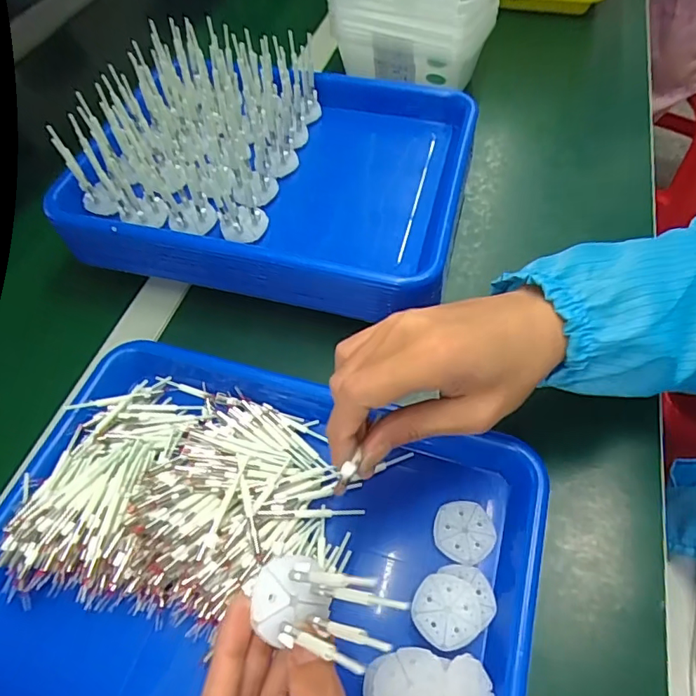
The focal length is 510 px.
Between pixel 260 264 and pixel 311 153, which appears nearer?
pixel 260 264

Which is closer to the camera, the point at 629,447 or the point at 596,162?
the point at 629,447

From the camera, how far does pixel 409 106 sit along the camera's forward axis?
505mm

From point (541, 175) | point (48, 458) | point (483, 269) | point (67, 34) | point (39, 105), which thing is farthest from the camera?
point (39, 105)

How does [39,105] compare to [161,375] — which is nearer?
[161,375]

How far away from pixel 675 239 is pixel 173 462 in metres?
0.36

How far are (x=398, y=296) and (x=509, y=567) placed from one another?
19.6cm

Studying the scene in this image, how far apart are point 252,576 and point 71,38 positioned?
1.61m

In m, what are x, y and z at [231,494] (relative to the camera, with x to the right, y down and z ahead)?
(-0.075, 0.094, 0.330)

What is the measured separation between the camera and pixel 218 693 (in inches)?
8.20

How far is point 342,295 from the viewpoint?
39.3cm

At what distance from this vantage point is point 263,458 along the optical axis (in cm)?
34.9

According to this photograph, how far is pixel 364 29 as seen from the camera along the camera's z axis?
569mm

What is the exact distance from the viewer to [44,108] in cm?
157.2

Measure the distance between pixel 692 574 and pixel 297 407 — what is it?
31.9cm

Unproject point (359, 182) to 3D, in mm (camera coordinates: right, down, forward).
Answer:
(11, -152, 474)

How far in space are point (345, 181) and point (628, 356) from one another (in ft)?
0.98

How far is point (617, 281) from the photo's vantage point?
281 mm

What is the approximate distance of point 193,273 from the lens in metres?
0.42

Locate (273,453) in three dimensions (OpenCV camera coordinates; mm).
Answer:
(-51, 73, 355)

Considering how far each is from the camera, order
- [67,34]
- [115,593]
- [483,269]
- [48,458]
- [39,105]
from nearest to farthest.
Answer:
[115,593] → [48,458] → [483,269] → [67,34] → [39,105]

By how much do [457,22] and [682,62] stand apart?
79.7 cm

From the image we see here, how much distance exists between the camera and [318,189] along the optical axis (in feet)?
1.54
